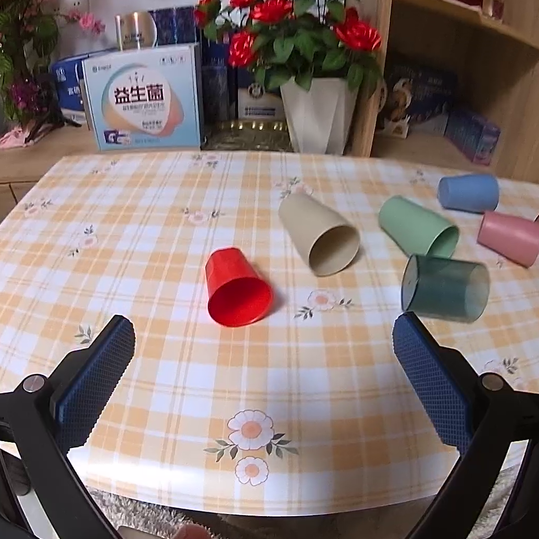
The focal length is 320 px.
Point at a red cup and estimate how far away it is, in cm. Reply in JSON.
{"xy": [239, 295], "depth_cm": 33.8}
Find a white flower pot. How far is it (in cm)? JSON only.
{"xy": [320, 113], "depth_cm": 59.5}
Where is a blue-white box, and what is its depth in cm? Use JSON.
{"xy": [143, 95], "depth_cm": 64.4}
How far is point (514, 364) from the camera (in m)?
0.261
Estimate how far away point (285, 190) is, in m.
0.532
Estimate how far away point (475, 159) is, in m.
0.718
